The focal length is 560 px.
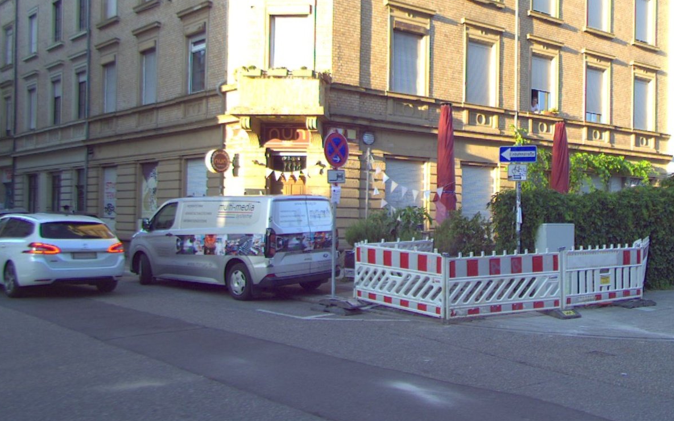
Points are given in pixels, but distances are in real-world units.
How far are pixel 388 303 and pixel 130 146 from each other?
15.2 meters

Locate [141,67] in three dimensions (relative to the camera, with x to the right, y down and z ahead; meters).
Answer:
(-6.92, -4.93, 21.13)

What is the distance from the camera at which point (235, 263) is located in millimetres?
10681

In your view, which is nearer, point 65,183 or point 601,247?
point 601,247

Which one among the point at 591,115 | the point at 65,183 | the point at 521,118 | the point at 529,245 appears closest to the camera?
the point at 529,245

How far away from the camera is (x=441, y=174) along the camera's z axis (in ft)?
45.2

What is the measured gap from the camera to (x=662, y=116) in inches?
900

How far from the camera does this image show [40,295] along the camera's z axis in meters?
10.5

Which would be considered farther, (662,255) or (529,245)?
(662,255)

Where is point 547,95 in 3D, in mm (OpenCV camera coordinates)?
(7884, -4165, 20175)

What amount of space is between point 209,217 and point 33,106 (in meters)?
21.0

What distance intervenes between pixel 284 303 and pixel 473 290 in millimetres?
3382

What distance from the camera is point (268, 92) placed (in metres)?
15.4

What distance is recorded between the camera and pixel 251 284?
1048 cm

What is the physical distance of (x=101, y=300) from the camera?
10.1 meters

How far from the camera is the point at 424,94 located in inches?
687

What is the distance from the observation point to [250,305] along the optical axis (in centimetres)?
982

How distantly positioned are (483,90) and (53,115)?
19668 millimetres

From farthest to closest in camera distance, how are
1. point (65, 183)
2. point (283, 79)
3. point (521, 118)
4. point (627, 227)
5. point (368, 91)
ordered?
point (65, 183), point (521, 118), point (368, 91), point (283, 79), point (627, 227)

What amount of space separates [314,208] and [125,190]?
12.9 m

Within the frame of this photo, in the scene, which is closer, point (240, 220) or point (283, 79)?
point (240, 220)

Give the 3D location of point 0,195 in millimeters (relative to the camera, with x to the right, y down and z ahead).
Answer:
(-17597, -795, 32116)

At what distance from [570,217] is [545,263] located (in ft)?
7.94
